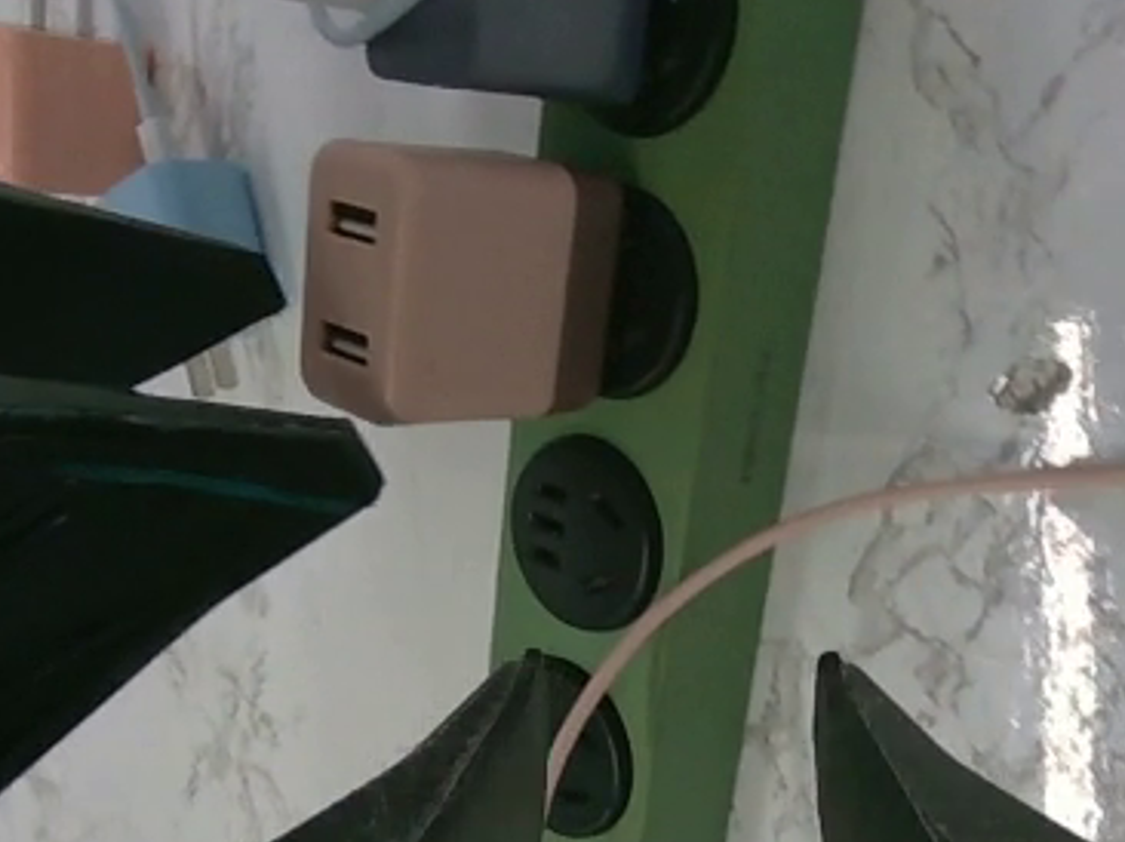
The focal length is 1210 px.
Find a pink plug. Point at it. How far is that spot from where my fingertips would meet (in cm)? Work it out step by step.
Where the fingertips would meet: pixel (680, 690), depth ≈ 14.9 cm
Pink plug: pixel (456, 281), depth ≈ 17.7 cm
Ahead = object depth - fingertip depth = 17.7 - 14.9 = 2.8 cm
Right of the fingertips ≈ -3.3 cm
Down from the fingertips ≈ -5.6 cm
Total distance = √(ahead² + right² + down²) = √(2.8² + (-3.3)² + (-5.6)²) = 7.1 cm
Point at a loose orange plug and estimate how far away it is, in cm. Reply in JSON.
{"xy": [44, 93], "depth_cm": 31.6}
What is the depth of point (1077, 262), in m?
0.187
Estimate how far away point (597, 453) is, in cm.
21.5
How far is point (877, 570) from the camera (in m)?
0.220
